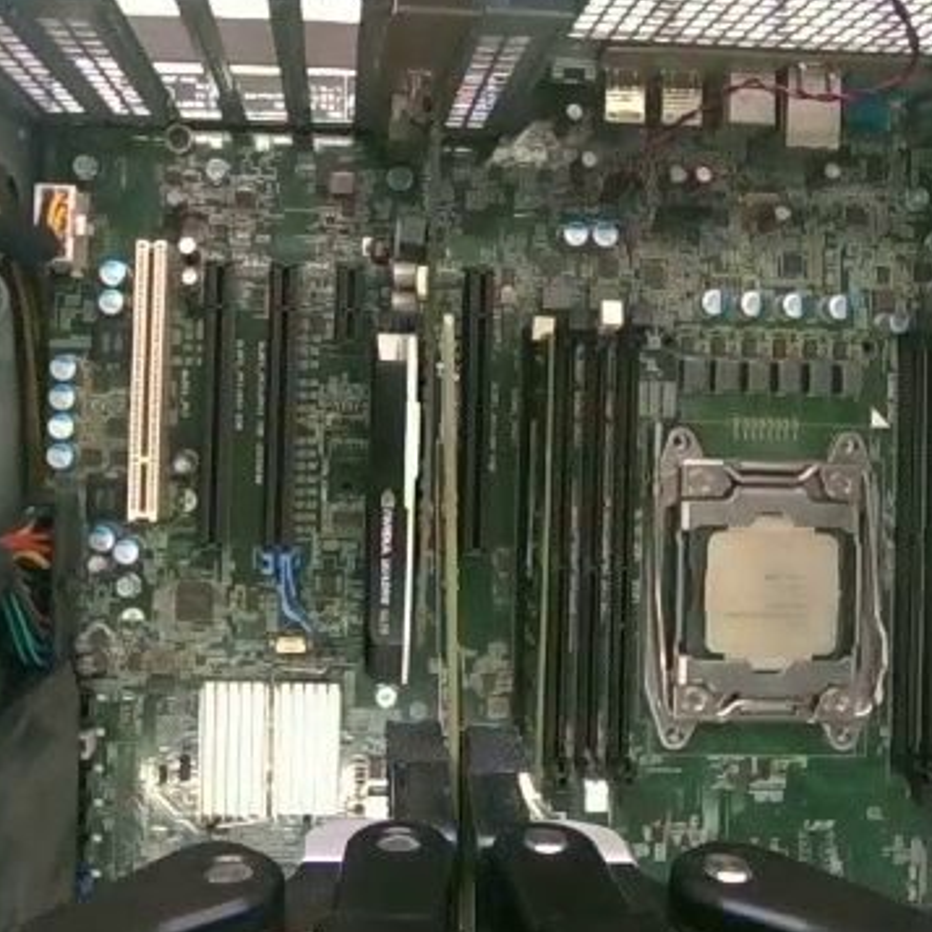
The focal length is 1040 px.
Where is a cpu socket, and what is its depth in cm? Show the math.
Location: (763, 562)
Endpoints: (766, 463), (766, 721)
Span in the image = 721 - 463 = 258 px
Physical span ≈ 8.3 cm
Depth = focal length × physical span / span in the image = 1040 × 8.3 / 258 = 33.5 cm
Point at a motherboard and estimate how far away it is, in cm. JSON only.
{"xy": [601, 432], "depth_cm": 33.1}
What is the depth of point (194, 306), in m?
0.328
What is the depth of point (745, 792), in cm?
33.2
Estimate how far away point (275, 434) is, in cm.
32.4
